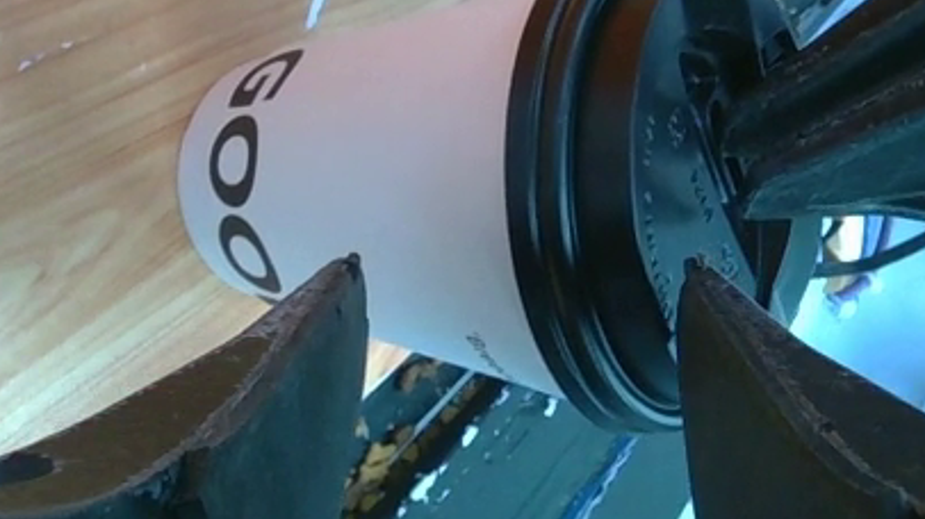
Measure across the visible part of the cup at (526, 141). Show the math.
Real size: about 12.2 cm
Endpoints: (280, 50), (816, 249)
Apparent size = sqrt((816 - 280)^2 + (249 - 50)^2) = 572 px
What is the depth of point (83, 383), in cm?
20.6
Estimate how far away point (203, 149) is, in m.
0.22
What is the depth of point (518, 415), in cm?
32.7
